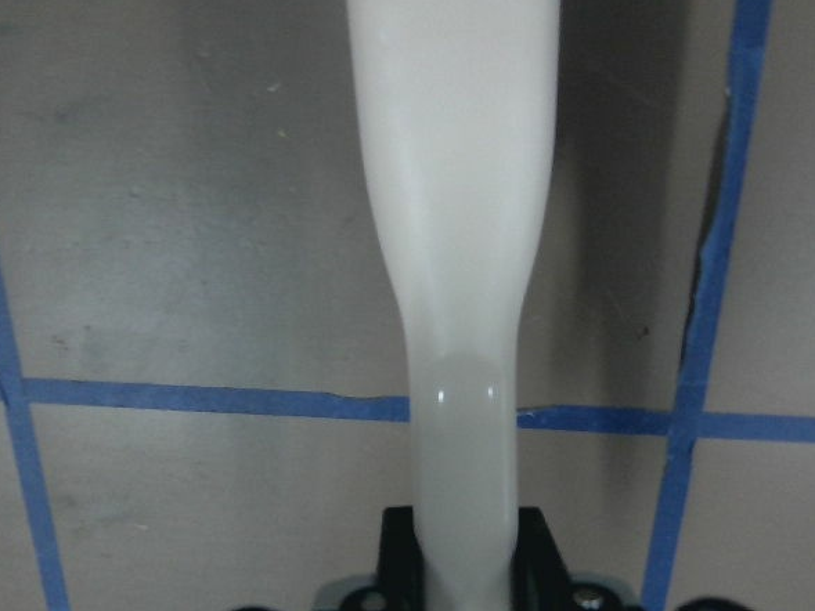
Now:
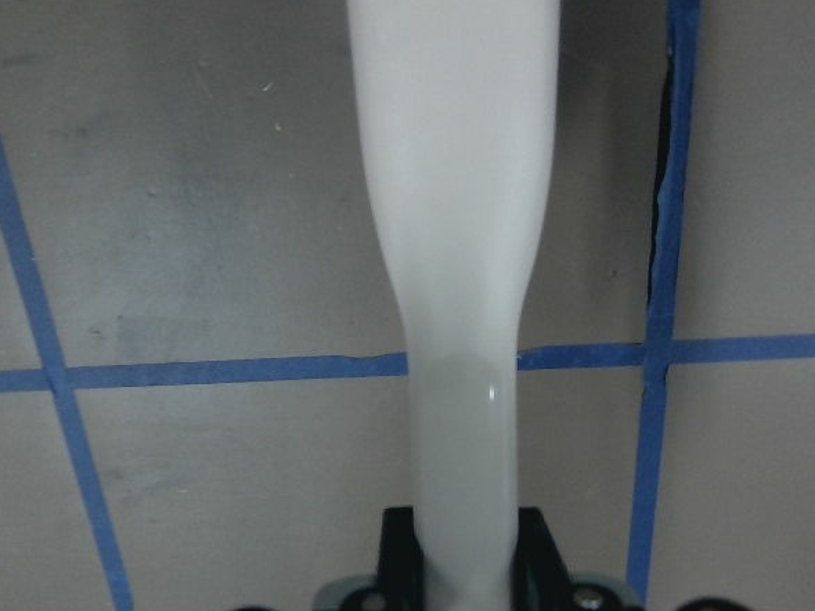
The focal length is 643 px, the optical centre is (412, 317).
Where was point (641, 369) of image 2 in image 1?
[665, 440]
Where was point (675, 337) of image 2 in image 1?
[706, 409]
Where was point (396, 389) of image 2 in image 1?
[390, 435]
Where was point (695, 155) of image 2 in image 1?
[751, 208]
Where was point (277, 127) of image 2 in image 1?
[282, 133]
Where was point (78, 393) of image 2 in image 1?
[33, 407]
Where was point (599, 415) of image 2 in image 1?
[613, 485]
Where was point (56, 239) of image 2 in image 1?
[22, 235]
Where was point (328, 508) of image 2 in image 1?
[301, 558]
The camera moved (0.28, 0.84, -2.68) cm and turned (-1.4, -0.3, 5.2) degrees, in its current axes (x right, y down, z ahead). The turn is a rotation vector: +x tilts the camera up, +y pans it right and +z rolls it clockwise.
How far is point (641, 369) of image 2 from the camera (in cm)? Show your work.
Match in image 1: (665, 440)
Lens distortion: small
With the camera's turn undone = (665, 440) rotated by (1.4, 0.3, -5.2) degrees = (677, 401)
Parallax in x = 677 - 641 = 36 px
Pixels from centre = 677 - 412 = 265 px
Depth = (focal length * move right - pixels from centre * move ahead) / parallax = (643 * 0.28 - 265 * (-2.68)) / 36 = (180.04 - (-710.2)) / 36 = 890.24 / 36 = 24.7 cm
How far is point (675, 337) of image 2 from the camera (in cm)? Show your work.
Match in image 1: (706, 409)
Lens distortion: small
With the camera's turn undone = (706, 409) rotated by (1.4, 0.3, -5.2) degrees = (716, 366)
Parallax in x = 716 - 675 = 41 px
Pixels from centre = 716 - 412 = 304 px
Depth = (focal length * move right - pixels from centre * move ahead) / parallax = (643 * 0.28 - 304 * (-2.68)) / 41 = (180.04 - (-814.72)) / 41 = 994.76 / 41 = 24.3 cm
